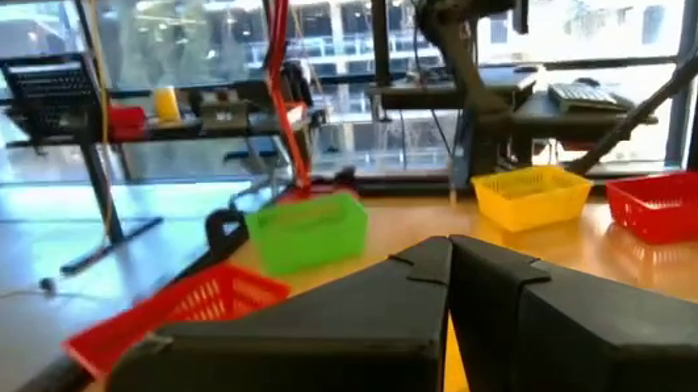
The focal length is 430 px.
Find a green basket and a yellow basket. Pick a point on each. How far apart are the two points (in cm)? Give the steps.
Green basket: at (308, 232), depth ≈ 55.3 cm
Yellow basket: at (530, 197), depth ≈ 61.2 cm
Difference across the image ≈ 30.8 cm
Depth difference = 61.2 − 55.3 = 5.9 cm
Total distance = √(difference across the image² + depth difference²) = √(30.8² + 5.9²) = 31.4 cm
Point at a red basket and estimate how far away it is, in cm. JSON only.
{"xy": [676, 208], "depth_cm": 54.3}
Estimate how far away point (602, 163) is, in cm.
86.2
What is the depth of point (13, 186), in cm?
369.1
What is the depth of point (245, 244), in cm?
65.7
